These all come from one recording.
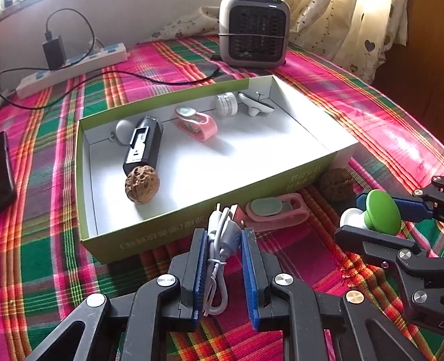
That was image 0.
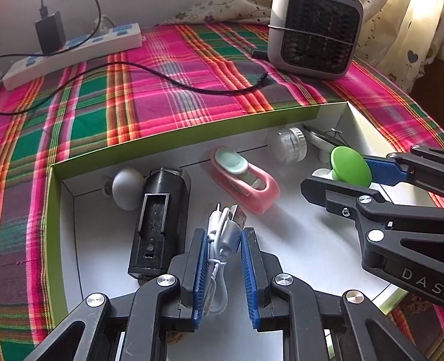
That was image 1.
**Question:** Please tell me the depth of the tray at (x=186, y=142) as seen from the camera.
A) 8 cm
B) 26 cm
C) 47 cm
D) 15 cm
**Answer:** D

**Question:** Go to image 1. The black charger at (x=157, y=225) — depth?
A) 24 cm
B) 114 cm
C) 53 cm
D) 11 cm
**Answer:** D

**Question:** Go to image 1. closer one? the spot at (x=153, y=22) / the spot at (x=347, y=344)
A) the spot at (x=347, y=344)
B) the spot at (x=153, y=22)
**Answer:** A

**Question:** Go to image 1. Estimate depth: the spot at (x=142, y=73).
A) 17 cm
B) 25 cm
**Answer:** B

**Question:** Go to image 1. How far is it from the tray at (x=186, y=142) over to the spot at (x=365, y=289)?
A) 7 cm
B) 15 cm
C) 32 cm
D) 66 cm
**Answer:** B

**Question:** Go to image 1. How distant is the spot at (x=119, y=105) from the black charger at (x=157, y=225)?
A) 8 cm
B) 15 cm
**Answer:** B

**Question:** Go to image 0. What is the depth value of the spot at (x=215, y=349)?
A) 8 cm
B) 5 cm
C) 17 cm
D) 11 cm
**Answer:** D

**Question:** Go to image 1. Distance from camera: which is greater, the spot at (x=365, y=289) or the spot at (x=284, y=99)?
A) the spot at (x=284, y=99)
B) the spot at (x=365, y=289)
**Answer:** A

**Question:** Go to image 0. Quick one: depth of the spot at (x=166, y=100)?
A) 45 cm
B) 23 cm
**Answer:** B

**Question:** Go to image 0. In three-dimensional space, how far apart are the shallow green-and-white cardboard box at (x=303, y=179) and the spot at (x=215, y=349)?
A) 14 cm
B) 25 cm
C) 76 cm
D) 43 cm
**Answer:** A

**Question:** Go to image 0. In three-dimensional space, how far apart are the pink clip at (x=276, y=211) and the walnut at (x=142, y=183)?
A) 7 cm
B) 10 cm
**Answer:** B

